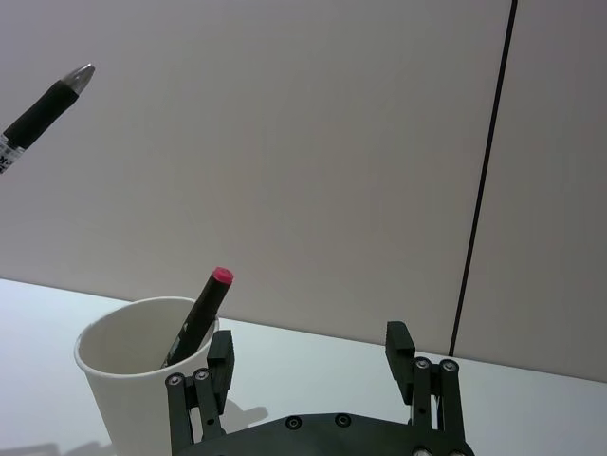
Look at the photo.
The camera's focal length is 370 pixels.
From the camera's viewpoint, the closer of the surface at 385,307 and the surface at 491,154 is the surface at 491,154.
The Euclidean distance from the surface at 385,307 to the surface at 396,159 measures 15.8cm.
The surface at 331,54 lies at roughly 32.4cm from the camera.
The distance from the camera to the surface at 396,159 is 34.1cm.
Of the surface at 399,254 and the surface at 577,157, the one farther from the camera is the surface at 399,254.
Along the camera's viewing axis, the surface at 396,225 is 36.3cm out.
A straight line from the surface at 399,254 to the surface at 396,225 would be 3.0cm long.
